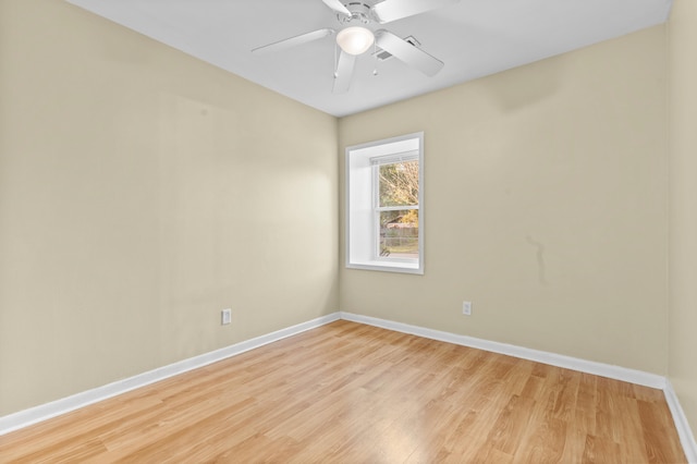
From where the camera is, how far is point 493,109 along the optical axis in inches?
121

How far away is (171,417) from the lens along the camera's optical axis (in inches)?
80.0

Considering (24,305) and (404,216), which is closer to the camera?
(24,305)

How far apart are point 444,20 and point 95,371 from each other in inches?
130

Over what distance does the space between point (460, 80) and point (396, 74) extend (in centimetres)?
64

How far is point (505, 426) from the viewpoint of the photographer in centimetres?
192

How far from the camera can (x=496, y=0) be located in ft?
6.81

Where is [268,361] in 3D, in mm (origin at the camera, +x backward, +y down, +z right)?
(-2902, 1119, -694)

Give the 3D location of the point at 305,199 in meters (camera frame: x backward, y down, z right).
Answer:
(-3.80, -0.36, -0.49)

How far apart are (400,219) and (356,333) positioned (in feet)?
4.90

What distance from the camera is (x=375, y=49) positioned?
259cm

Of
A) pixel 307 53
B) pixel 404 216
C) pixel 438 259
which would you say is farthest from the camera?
pixel 404 216

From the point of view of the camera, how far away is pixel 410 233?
4066 millimetres

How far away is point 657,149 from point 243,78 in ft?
11.1

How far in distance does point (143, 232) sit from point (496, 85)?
126 inches

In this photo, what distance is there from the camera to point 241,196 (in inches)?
123

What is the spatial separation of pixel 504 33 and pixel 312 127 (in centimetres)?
214

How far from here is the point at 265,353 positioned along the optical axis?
3080mm

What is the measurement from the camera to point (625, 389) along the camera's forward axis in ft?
7.67

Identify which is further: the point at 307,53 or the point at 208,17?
the point at 307,53

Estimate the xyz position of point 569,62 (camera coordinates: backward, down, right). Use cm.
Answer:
(-268, -135, 176)

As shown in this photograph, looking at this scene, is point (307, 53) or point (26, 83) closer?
point (26, 83)

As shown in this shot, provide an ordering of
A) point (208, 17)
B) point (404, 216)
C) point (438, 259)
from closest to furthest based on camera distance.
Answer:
point (208, 17) < point (438, 259) < point (404, 216)
